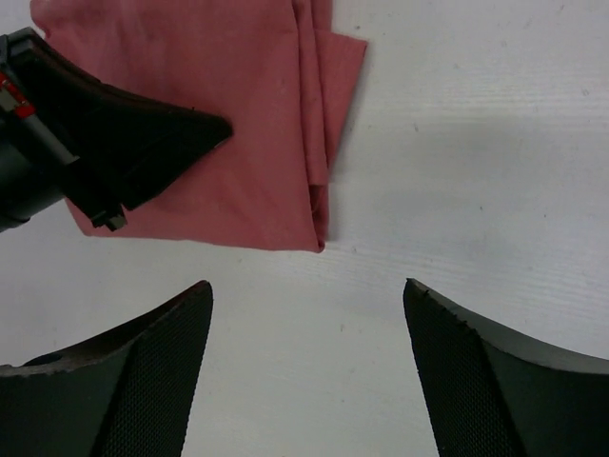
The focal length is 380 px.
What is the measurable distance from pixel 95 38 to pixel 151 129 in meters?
0.15

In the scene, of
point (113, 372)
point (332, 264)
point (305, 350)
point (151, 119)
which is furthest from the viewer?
point (305, 350)

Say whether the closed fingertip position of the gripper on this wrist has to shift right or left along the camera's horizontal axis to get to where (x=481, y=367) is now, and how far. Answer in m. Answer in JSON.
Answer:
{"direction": "right", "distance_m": 0.039}

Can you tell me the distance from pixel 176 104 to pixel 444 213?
20.9 centimetres

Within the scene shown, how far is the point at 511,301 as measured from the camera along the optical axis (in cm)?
24.0

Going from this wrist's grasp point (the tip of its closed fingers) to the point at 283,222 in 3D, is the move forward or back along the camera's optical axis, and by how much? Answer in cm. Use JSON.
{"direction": "forward", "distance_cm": 12.2}

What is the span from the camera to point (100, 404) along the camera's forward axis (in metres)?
0.07

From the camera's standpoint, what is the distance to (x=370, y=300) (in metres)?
0.28

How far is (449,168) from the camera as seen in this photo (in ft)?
0.77

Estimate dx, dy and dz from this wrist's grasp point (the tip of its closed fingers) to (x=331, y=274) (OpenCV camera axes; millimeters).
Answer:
(16, 13, 138)

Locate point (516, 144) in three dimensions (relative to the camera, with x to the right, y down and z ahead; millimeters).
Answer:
(120, -53, 218)

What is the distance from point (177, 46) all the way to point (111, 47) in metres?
0.07

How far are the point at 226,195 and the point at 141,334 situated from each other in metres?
0.20

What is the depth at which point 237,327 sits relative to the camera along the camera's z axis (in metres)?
0.34

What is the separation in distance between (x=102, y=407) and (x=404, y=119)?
0.22m

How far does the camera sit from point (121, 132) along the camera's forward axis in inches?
8.47

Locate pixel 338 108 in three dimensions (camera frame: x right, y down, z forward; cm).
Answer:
(1.7, -8.3, 24.5)

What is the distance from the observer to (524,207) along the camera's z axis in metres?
0.22

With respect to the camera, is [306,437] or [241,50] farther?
[306,437]

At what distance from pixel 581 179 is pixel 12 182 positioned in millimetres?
308

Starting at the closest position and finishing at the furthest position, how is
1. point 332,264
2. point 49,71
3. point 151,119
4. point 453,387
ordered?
1. point 453,387
2. point 49,71
3. point 151,119
4. point 332,264

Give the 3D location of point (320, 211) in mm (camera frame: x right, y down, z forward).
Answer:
(6, -16, 272)

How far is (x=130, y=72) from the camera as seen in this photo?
28.8cm

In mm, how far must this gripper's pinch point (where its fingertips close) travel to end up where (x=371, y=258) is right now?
129

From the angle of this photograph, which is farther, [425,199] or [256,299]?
[256,299]

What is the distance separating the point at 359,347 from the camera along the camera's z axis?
0.29 m

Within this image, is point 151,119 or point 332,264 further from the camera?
point 332,264
